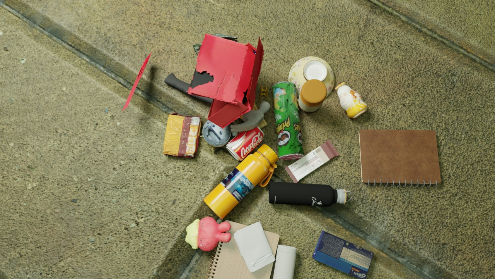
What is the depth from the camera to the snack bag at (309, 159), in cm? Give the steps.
Edges: (289, 175), (333, 146)
Physical size across the line of sight ≈ 15.4 cm
Size in pixels = √((333 - 289)² + (175 - 146)²) = 53 px
Focal length ≈ 350 px
Distance = focal length × physical size / size in pixels = 350 × 15.4 / 53 = 101.7 cm
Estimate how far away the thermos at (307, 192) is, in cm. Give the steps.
Edges: (268, 192), (346, 196)
Physical size across the line of sight ≈ 21.8 cm
Size in pixels = √((346 - 268)² + (196 - 192)²) = 78 px
Distance = focal length × physical size / size in pixels = 350 × 21.8 / 78 = 97.8 cm
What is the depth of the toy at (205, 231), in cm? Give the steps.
Edges: (185, 236), (231, 236)
Physical size across the line of sight ≈ 12.4 cm
Size in pixels = 231 - 185 = 46 px
Distance = focal length × physical size / size in pixels = 350 × 12.4 / 46 = 94.3 cm
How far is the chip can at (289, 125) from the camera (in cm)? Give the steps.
Edges: (284, 81), (291, 159)
Physical size across the line of sight ≈ 22.8 cm
Size in pixels = √((291 - 284)² + (159 - 81)²) = 78 px
Distance = focal length × physical size / size in pixels = 350 × 22.8 / 78 = 102.3 cm
